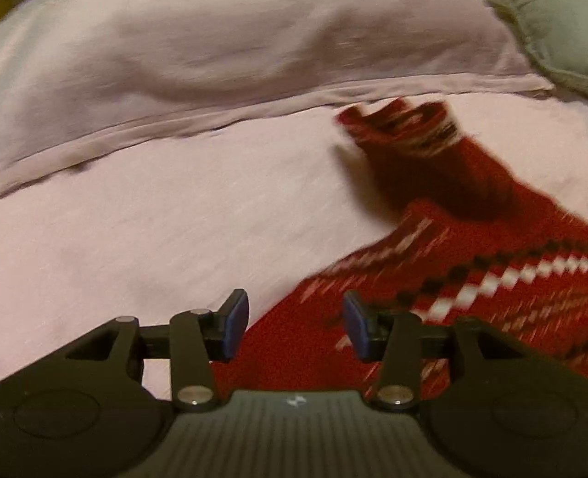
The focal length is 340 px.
For this image, determine the depth of the red patterned knit sweater at pixel [509, 271]. Give it in millimetres. 224
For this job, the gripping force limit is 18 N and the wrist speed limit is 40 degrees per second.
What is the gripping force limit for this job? The gripping force limit is 18 N.
distance camera the spot at pixel [110, 288]
Give it in millimetres. 222
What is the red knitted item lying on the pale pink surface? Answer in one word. Sweater
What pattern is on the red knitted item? Rows of white and dark shapes
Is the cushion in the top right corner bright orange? No, the cushion in the top right corner is a muted green.
